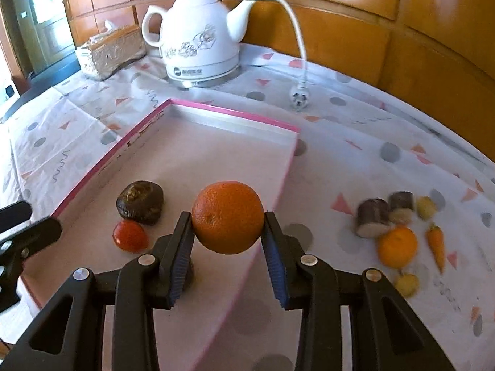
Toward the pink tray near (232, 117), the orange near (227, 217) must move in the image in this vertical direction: up.
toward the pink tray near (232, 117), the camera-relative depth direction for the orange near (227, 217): farther
